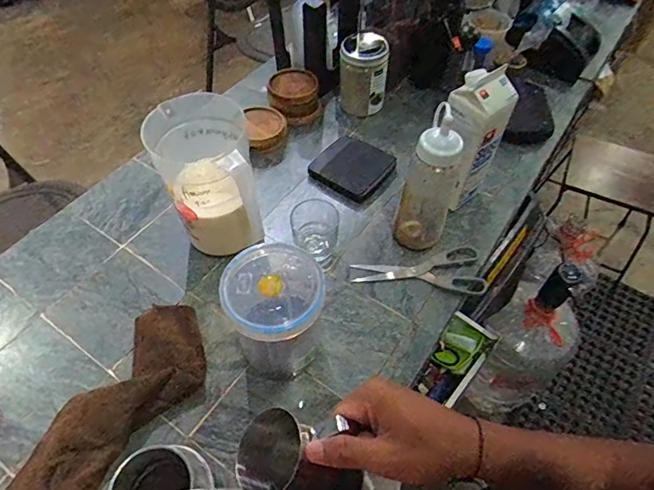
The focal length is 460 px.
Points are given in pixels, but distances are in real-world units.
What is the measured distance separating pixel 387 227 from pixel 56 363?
1.723 feet

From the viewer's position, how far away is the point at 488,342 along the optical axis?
85.5 cm

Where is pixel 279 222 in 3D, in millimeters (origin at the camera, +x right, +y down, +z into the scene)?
(-78, -38, 765)

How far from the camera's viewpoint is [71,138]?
7.675 ft

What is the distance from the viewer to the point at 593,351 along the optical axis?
1696mm

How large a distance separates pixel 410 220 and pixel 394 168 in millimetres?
174

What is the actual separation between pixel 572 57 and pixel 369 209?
1.936ft

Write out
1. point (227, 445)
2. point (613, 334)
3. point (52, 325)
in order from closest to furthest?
point (227, 445) < point (52, 325) < point (613, 334)

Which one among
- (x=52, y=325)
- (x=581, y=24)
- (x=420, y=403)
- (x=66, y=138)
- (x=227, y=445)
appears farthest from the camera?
(x=66, y=138)

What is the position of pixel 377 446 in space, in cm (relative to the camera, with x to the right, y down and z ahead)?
(3.7, 14.9, 34.1)

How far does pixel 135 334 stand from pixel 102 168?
2046 millimetres

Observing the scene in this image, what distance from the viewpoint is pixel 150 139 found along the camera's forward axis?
631 millimetres

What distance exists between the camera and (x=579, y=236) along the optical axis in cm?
141.9

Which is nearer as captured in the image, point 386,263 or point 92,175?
point 386,263

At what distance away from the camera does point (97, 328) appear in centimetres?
65.9

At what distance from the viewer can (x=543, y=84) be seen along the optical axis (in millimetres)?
1062

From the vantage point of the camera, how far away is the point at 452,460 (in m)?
0.337

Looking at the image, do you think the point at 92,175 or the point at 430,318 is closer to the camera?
the point at 430,318

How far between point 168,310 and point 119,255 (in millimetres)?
157

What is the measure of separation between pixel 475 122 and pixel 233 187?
1.148ft

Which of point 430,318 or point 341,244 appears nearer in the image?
point 430,318

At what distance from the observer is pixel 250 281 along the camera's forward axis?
51.6cm

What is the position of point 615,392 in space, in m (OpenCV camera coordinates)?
(1.035, 0.529, 1.654)
